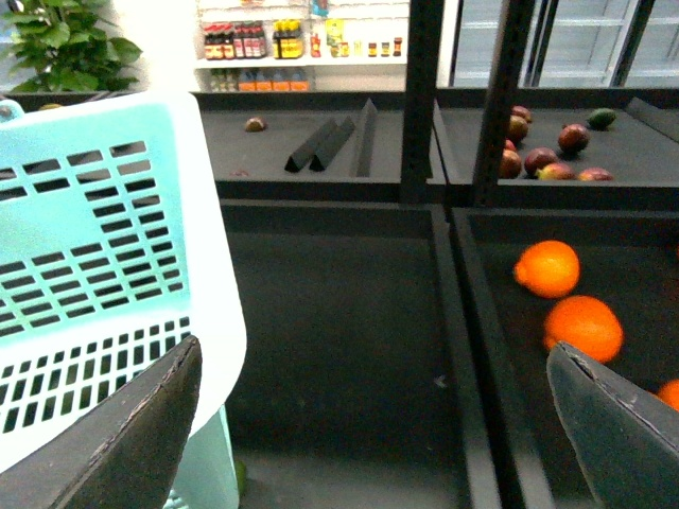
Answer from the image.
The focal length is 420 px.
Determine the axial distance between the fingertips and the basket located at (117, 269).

236 mm

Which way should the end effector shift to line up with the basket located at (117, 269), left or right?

left

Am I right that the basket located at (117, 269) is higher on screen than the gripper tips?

yes

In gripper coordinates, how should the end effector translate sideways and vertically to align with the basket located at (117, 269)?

left 203 mm, down 122 mm

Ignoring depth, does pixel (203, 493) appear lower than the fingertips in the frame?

yes

